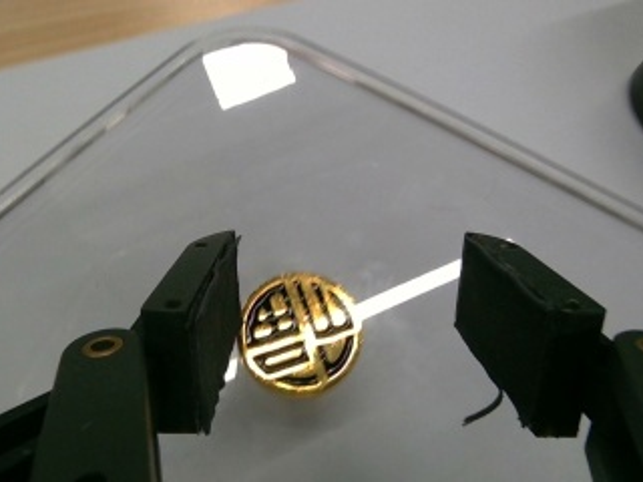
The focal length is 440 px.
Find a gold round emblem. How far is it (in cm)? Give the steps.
Location: (300, 328)
Edges: (300, 274), (300, 394)
Size in the image = 394 - 274 = 120 px
Physical size ≈ 3.0 cm
Depth = focal length × physical size / size in the image = 440 × 3.0 / 120 = 11.0 cm
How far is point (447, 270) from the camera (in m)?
0.161
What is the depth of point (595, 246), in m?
0.169
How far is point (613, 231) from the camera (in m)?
0.173
